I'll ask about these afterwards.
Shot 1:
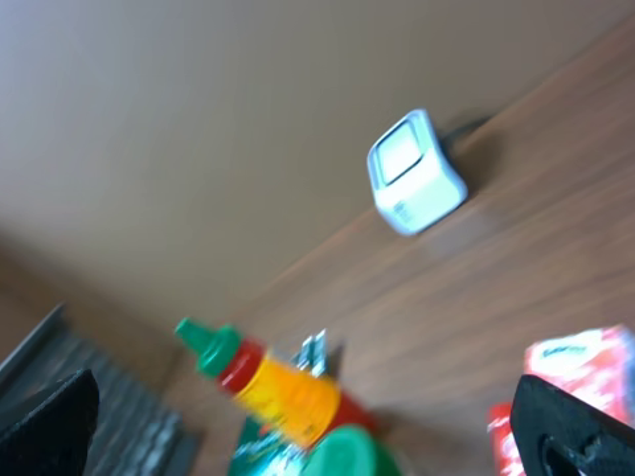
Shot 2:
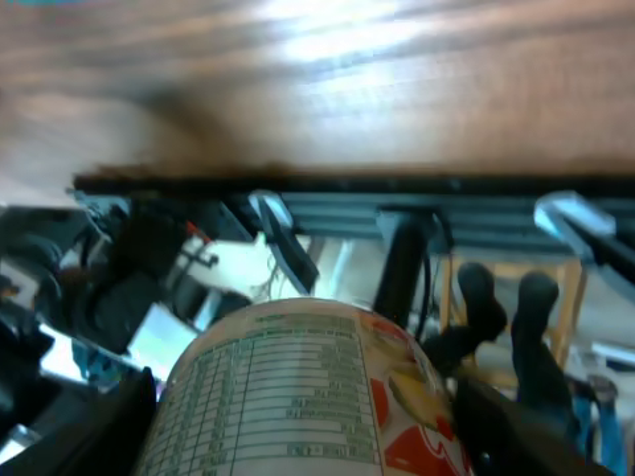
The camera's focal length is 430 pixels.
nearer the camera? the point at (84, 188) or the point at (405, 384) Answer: The point at (405, 384)
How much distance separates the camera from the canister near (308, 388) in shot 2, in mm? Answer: 73 mm
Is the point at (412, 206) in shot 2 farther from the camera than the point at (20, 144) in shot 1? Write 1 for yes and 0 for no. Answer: 0
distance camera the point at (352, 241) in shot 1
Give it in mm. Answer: 670 mm
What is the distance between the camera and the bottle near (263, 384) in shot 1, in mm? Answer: 322 mm
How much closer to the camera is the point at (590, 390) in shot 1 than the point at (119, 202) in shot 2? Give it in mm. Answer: 205 mm
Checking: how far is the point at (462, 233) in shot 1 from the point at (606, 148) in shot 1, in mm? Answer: 145 mm
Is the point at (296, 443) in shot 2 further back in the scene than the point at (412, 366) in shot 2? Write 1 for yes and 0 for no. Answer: 0
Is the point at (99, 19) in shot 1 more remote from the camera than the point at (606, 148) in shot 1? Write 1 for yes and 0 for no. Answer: 1
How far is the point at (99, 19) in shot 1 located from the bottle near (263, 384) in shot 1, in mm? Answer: 578 mm
